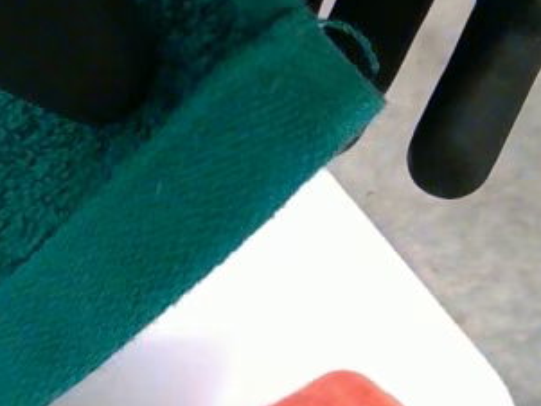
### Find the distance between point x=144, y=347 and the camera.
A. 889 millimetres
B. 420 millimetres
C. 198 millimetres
B.

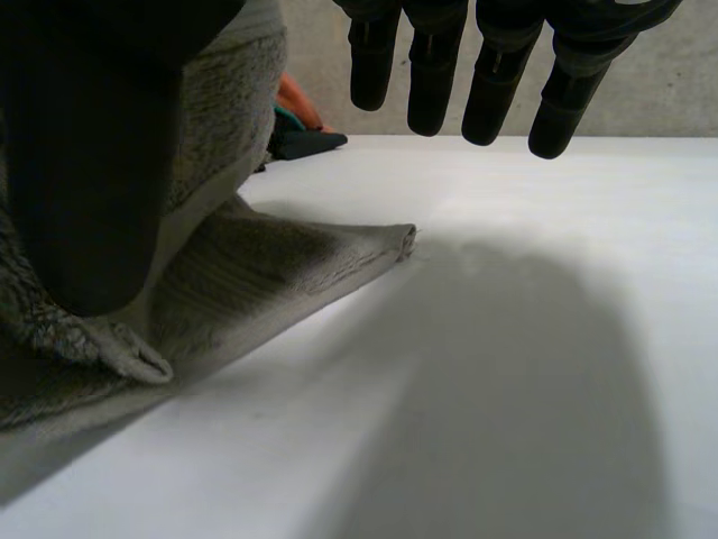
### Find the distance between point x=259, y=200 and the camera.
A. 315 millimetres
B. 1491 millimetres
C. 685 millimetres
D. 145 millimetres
A.

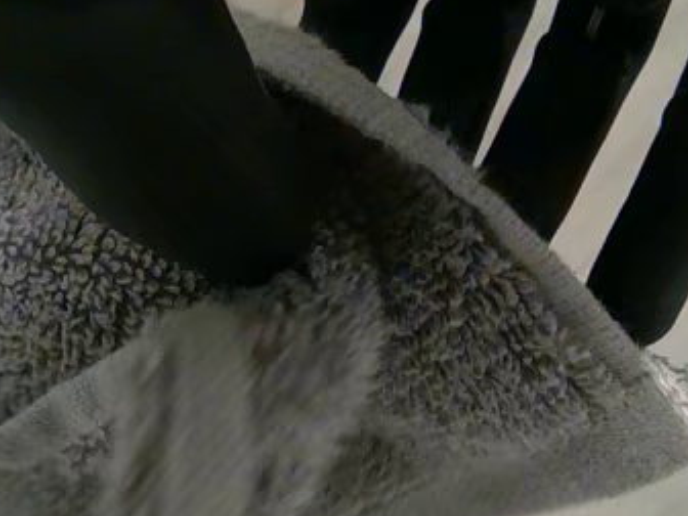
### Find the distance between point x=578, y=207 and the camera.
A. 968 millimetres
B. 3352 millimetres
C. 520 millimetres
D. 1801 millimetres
C.

